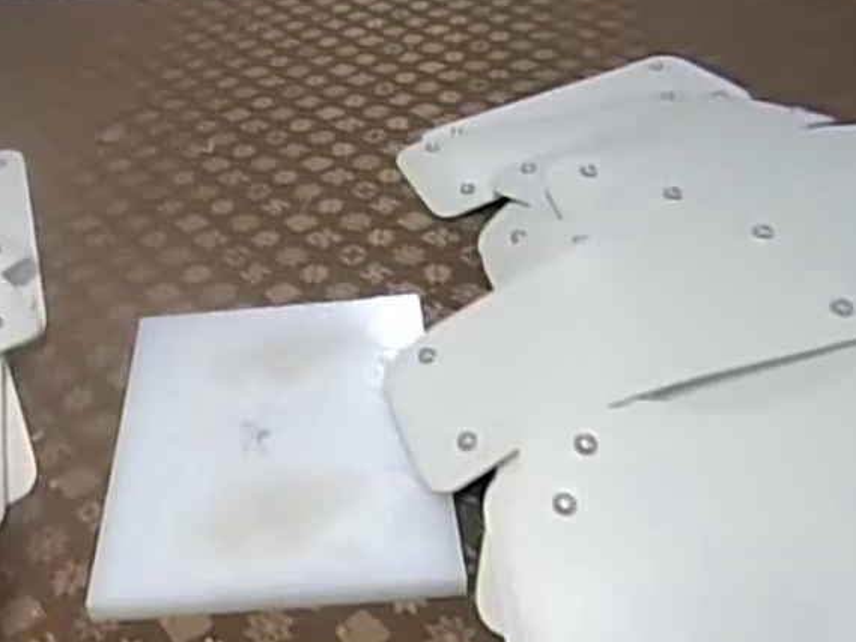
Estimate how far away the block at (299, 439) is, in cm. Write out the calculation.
Opposite edges: (90, 571), (465, 571)
Actual size ≈ 23.4 cm
Size in the image = 465 - 90 = 375 px
Focal length ≈ 1000 px
Depth = focal length · actual size / size in the image = 1000 · 23.4 / 375 = 62.4 cm
